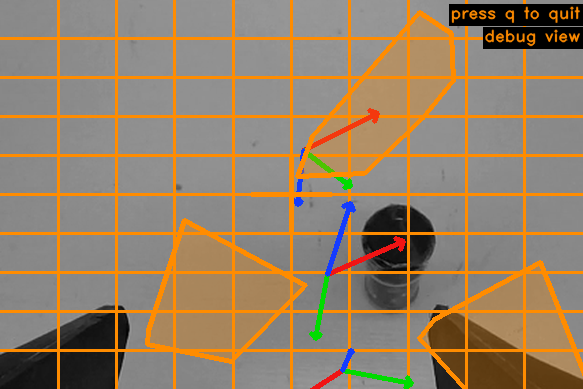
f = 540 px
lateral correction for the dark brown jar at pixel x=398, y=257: Right.
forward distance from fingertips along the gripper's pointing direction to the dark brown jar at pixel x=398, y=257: 109 mm.
